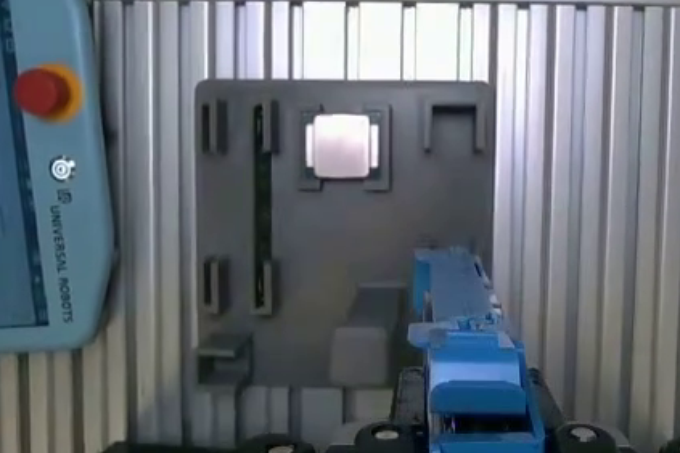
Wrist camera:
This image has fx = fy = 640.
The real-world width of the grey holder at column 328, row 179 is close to eight inches.
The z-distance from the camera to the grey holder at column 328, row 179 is seventeen inches.
